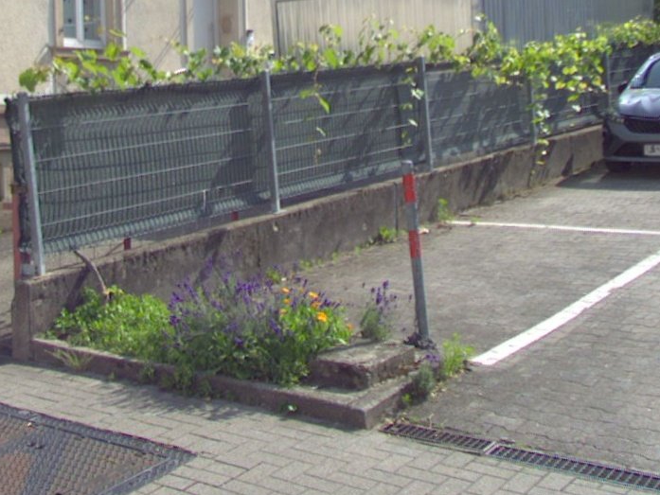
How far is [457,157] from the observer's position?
33.3ft

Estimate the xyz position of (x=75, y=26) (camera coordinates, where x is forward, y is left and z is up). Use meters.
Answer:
(14.06, 3.94, 3.31)

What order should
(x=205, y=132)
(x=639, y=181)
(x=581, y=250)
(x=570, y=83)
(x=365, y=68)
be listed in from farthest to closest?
(x=570, y=83) > (x=639, y=181) > (x=365, y=68) > (x=581, y=250) > (x=205, y=132)

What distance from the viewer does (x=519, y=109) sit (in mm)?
11488

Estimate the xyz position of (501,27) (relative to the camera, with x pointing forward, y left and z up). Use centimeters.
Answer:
(1059, -186, 235)

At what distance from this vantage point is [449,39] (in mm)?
9577

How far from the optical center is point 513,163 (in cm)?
1104

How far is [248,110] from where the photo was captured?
7460 millimetres

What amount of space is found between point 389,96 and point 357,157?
812mm

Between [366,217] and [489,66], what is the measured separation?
98.7 inches

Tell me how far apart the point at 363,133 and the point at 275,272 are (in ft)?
6.04

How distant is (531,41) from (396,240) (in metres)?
4.04

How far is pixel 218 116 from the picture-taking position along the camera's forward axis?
7.11m

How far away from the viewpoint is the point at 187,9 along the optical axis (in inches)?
614

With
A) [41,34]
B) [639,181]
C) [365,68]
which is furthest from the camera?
[41,34]

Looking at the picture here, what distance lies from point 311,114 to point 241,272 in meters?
1.61

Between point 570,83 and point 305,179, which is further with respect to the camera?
point 570,83

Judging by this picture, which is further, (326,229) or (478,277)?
(326,229)

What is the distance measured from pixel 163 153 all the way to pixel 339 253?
2.11 metres

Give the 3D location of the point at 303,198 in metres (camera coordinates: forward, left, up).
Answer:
(8.02, 0.24, 0.40)

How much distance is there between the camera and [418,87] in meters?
9.53

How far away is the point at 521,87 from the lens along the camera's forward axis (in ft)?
37.9

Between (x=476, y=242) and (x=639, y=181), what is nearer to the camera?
(x=476, y=242)
